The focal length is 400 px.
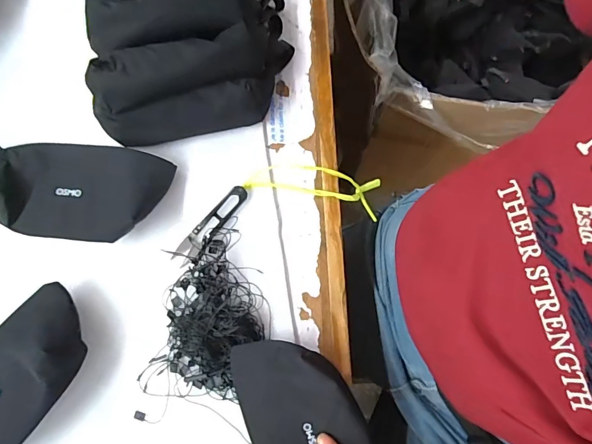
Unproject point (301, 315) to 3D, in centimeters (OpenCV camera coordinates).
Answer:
(0.5, 9.5, 40.3)

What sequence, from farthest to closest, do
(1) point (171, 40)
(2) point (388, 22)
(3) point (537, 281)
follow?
1. (2) point (388, 22)
2. (1) point (171, 40)
3. (3) point (537, 281)

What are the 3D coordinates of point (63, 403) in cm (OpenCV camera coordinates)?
(-22.9, 17.9, 39.8)

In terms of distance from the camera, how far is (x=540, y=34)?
81.7 centimetres

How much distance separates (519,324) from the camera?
0.279 meters

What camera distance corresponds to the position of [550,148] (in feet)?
0.754

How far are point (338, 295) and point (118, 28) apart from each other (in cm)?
33.8

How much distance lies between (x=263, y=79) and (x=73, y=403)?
381mm

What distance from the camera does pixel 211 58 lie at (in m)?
0.384

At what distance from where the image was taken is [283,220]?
16.83 inches

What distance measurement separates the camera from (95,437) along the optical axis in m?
0.388

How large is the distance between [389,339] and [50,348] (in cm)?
32.7

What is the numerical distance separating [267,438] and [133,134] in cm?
32.9

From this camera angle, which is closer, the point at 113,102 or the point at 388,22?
the point at 113,102

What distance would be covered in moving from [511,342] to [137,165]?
37.1cm

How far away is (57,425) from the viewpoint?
0.395 metres

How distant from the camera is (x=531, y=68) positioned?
854mm

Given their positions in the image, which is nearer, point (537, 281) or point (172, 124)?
point (537, 281)

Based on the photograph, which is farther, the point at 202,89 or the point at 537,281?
the point at 202,89

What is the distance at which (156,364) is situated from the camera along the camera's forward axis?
395 mm

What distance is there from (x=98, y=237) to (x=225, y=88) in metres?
0.195

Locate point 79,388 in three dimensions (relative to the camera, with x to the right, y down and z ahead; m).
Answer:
(-0.215, 0.165, 0.400)

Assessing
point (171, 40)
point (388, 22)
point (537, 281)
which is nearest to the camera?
point (537, 281)
